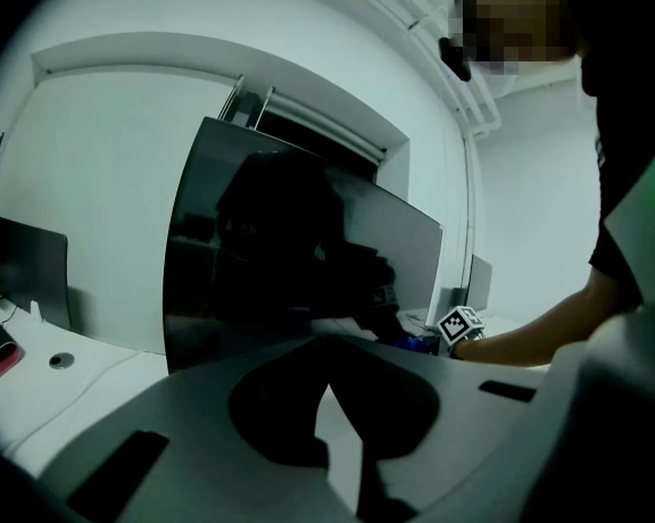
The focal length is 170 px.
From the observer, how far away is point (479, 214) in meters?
1.31

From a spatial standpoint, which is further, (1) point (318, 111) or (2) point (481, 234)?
(2) point (481, 234)

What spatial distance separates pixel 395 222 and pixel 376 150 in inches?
30.70

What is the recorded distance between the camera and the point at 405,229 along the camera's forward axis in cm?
37.1

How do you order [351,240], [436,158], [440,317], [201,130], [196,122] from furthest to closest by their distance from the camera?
[440,317]
[436,158]
[196,122]
[351,240]
[201,130]

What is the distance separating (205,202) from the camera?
17.9cm

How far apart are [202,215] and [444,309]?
1468mm

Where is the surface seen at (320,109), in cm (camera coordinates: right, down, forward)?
(-3.6, -72.6, 65.0)

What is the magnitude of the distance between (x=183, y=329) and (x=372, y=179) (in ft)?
3.52

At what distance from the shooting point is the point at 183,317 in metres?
0.18

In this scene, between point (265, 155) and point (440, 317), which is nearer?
point (265, 155)

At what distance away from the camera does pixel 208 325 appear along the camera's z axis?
0.649ft

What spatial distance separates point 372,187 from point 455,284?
138.8cm

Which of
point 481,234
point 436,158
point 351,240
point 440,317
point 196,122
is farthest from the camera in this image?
point 481,234

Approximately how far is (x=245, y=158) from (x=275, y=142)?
0.05 m

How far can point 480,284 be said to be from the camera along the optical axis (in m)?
0.93

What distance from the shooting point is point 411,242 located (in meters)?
0.39

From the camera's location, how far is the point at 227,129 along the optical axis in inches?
6.83

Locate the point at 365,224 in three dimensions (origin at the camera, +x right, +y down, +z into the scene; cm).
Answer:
(7.1, -6.9, 30.8)

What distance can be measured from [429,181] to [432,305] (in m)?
0.79

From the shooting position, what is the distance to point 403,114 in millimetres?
737

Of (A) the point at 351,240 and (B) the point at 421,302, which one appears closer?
(A) the point at 351,240

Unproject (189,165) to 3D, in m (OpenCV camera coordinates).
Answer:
(-0.173, -0.118, 0.160)
